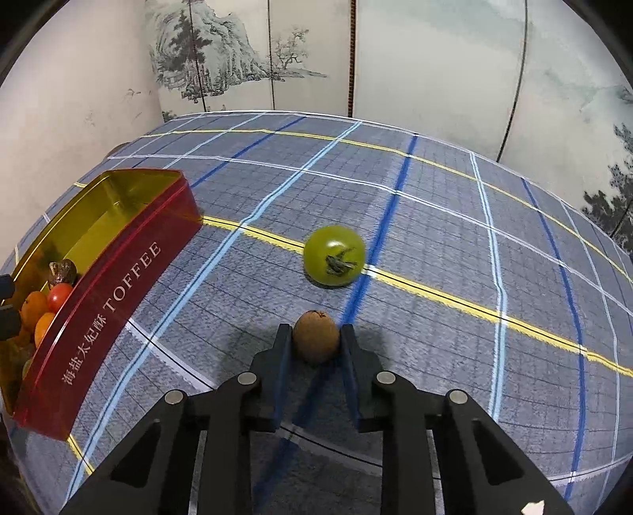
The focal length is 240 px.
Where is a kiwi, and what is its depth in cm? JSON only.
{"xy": [317, 336], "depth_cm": 10.8}
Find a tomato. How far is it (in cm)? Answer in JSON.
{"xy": [334, 256], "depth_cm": 13.0}
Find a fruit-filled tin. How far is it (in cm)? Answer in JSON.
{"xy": [115, 254], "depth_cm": 11.3}
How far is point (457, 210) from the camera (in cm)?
20.6
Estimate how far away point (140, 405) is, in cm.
9.6
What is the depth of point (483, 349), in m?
0.118
